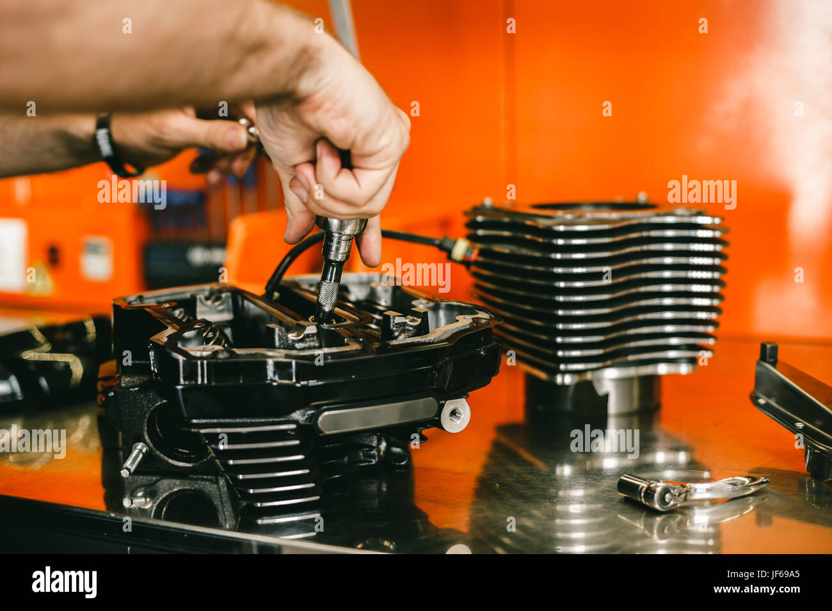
**Question:** From the camera's point of view, is the chrome metal part at (685, 489) or the black wristband at (111, 149) farther away? Tell me briefly.
**Answer:** the black wristband

**Question:** how long the greasy black metal casting at (286, 383) is? Tell me briefly.
**Answer:** Estimated 25.7 cm.

**Question:** What is the length of the chrome metal part at (685, 489) at its widest or tallest, whichever is longer? Tell me briefly.
**Answer:** Somewhere around 10.0 cm.

**Question:** How much distance lies between the greasy black metal casting at (286, 383) and the black wristband at (111, 149), point to point? Tell me briefly.
**Answer:** roughly 29.7 cm

